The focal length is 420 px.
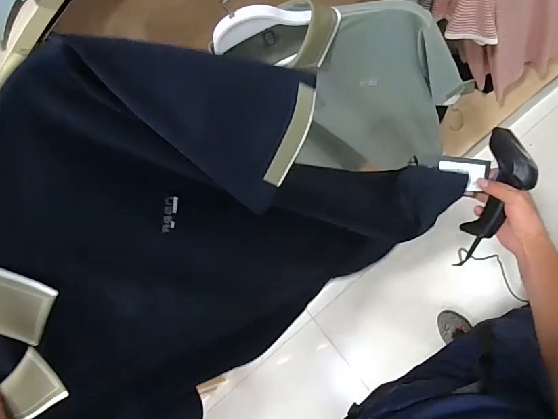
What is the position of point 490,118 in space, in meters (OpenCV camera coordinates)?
(0.718, -0.337, 1.291)

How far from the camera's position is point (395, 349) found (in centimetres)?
156.0

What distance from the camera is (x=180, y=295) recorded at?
18.24 inches

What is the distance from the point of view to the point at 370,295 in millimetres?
1533

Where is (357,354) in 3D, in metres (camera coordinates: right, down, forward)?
(0.321, 0.623, 1.683)

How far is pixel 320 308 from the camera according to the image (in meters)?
1.603

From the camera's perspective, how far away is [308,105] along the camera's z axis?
1.097ft

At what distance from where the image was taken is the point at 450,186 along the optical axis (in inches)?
22.14

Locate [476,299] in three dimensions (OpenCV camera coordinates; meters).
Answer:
(0.675, 0.310, 1.289)

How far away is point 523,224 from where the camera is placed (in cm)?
49.8

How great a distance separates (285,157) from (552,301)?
36.3 centimetres

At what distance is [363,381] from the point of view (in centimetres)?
175.4

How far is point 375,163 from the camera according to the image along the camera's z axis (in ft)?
3.745
